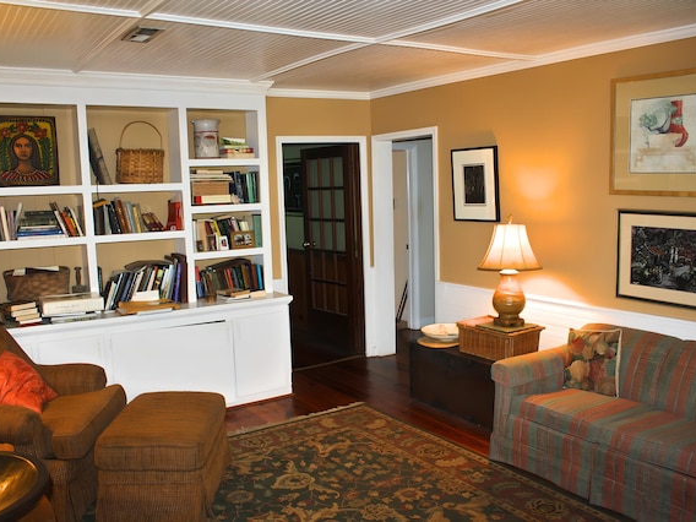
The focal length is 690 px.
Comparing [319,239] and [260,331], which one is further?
[319,239]

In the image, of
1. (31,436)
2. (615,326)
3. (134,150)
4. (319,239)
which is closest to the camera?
(31,436)

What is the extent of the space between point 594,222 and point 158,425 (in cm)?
283

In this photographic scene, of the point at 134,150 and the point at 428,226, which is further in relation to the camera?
the point at 428,226

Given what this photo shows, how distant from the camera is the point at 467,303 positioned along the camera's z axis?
526cm

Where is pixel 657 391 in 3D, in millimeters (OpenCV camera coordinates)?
(1611, 680, 3605)

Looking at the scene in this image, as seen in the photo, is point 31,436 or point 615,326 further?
point 615,326

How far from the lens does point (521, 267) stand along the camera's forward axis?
14.2 feet

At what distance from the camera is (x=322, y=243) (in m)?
6.72

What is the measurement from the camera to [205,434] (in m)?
3.32

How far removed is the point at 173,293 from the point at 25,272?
3.27ft

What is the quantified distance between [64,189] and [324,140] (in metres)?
2.23

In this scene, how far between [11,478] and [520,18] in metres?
3.02

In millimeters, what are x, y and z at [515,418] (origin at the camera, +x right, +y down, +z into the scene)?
(923, 869, 3808)

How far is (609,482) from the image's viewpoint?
130 inches

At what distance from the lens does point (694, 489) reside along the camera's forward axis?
9.66 feet

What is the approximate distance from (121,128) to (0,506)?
325cm

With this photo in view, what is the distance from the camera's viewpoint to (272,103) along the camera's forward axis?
18.5ft

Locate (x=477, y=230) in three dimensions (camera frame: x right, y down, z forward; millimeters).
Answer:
(964, -224, 5145)

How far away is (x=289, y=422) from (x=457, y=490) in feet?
4.71

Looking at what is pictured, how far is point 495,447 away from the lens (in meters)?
3.93

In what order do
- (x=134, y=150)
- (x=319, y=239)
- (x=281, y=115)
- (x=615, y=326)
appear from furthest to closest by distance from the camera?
(x=319, y=239) > (x=281, y=115) > (x=134, y=150) > (x=615, y=326)

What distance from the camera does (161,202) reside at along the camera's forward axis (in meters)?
5.22
